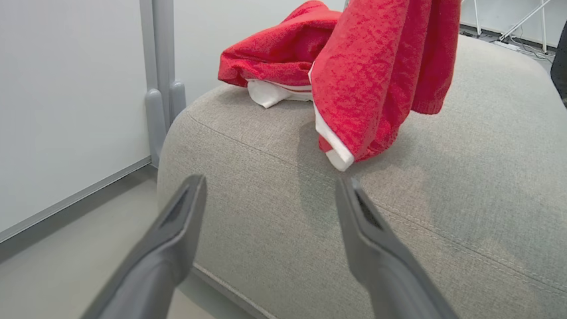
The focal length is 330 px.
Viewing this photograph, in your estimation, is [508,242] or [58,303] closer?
[508,242]

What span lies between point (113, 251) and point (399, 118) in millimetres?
562

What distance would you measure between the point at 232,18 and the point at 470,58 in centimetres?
56.7

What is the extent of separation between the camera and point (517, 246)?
0.954 feet

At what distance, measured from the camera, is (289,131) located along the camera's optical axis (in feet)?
1.248

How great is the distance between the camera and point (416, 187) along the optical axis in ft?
1.072

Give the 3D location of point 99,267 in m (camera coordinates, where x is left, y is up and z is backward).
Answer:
(0.336, -0.198, -0.559)

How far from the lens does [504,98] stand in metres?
0.545

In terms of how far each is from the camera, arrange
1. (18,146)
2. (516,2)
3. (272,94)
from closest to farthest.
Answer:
(272,94) < (18,146) < (516,2)

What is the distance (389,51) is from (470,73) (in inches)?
18.50

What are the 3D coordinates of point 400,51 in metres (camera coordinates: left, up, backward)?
(-0.098, 0.091, -0.280)

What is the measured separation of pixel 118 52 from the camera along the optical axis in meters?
0.575

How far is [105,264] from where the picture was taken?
565 mm

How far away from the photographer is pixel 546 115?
0.524m

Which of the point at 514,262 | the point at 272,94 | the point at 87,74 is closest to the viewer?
the point at 514,262

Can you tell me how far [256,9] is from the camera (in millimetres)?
888

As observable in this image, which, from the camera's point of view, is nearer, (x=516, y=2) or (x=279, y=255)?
(x=279, y=255)

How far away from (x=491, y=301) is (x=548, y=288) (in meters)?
0.046

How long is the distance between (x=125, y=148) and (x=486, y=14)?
4000 millimetres

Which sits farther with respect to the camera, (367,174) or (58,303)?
(58,303)

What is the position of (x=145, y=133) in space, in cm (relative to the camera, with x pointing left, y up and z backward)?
(30.7, 5.8, -70.3)

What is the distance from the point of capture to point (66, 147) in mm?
549

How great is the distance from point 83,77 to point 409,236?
55.5 centimetres
